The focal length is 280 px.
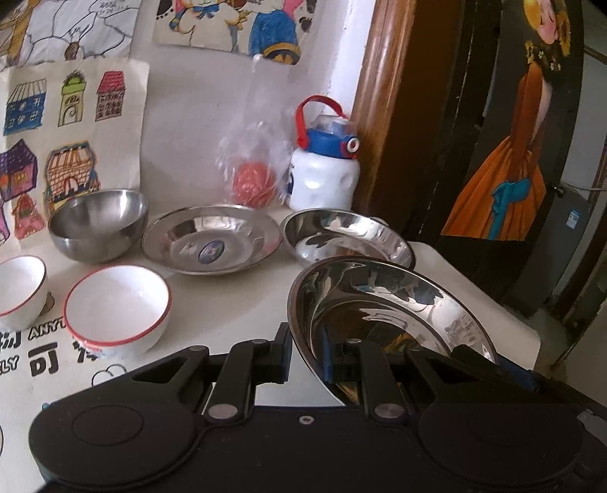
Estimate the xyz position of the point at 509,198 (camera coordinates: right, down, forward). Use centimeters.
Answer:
(67.9, -20.9, 75.4)

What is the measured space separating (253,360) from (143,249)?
23.0 centimetres

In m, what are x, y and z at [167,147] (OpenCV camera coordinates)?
(-0.190, -0.156, 0.335)

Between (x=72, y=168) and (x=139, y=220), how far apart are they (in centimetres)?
13.9

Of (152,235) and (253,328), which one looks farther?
(152,235)

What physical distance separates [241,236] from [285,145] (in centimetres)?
17.4

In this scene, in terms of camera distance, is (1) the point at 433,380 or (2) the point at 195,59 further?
(2) the point at 195,59

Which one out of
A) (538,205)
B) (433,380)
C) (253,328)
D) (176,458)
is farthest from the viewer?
(538,205)

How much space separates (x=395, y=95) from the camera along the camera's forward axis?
0.396m

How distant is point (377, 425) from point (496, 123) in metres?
0.829

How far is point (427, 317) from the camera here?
0.649ft

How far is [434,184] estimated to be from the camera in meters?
0.622

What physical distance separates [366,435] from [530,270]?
1.718 meters

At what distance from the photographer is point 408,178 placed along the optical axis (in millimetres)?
562

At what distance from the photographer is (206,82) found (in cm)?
31.8

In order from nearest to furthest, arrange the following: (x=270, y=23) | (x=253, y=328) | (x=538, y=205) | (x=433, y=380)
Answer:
(x=433, y=380), (x=253, y=328), (x=270, y=23), (x=538, y=205)

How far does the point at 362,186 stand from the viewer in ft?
1.616

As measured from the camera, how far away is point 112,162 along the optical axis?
286mm

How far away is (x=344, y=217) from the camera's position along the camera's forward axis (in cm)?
39.2

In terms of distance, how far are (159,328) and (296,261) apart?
18.8cm

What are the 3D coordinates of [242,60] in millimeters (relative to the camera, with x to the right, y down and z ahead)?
(-93, -295, 333)

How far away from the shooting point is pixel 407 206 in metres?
0.621

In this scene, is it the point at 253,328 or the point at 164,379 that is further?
the point at 253,328
